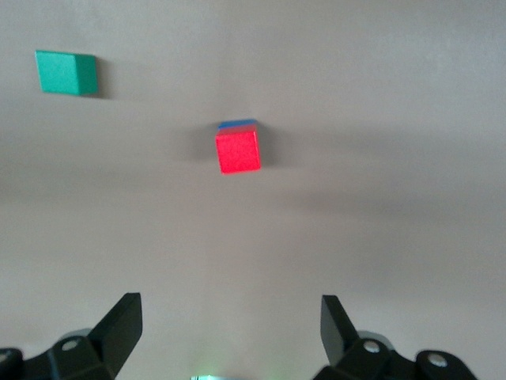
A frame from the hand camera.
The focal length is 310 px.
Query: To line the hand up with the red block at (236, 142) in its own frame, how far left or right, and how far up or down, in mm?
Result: left: 10 and up: 94
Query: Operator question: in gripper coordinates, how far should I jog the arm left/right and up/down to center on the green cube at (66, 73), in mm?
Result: left: 223 and up: 181
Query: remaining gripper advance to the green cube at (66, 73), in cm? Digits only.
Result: 24.0
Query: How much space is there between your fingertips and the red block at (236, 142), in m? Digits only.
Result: 0.235
